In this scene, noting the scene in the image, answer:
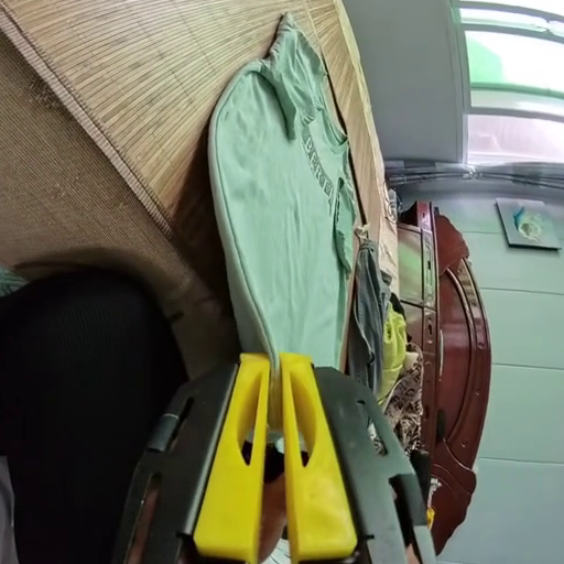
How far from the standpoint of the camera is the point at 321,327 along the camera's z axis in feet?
1.78

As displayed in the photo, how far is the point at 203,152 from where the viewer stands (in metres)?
0.25

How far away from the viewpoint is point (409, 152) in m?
2.34

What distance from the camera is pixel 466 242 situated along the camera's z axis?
2.08 meters

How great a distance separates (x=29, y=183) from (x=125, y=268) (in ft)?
0.31

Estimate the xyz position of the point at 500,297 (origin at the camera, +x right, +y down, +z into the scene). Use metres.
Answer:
(1.393, 0.024, 1.726)

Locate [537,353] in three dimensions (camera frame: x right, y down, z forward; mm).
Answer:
(1489, 310, 1425)

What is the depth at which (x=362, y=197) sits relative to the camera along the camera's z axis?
3.354ft

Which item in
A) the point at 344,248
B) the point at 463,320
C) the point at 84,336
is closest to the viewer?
the point at 84,336

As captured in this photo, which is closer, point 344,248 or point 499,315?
point 344,248

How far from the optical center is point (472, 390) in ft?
4.49

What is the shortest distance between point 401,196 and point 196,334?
252.4 cm

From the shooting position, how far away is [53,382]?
15.3 centimetres

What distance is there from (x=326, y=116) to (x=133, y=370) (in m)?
0.67

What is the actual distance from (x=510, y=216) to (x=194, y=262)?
2626 mm

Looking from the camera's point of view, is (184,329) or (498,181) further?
(498,181)

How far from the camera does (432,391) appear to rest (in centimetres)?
135.3

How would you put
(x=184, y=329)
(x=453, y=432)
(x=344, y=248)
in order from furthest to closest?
(x=453, y=432)
(x=344, y=248)
(x=184, y=329)

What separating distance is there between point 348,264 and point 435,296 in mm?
1233

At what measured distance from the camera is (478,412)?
128.5 centimetres

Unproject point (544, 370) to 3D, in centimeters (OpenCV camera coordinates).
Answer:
(149.9, 39.3, 134.5)

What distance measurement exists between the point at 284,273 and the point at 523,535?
1.71m

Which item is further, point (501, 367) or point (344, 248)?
point (501, 367)
